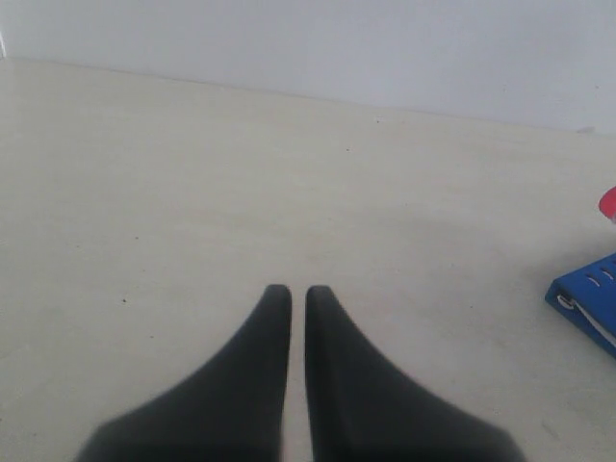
Query: Need depth of the spot at pixel (x=551, y=94) from the camera.
A. 1366 mm B. 639 mm
Result: B
Query: Is it more than 700 mm from the camera to the spot at pixel (x=380, y=263)?
A. Yes B. No
Result: B
Query: distance from camera to the spot at pixel (x=414, y=398)?
A. 65 mm B. 137 mm
Result: A
Query: is the spot at pixel (x=389, y=344) more distant from the lens than the spot at pixel (x=351, y=269)
A. No B. Yes
Result: A
Query: From the camera, how far is the spot at pixel (x=408, y=28)?
A. 1292 mm B. 602 mm
Result: B
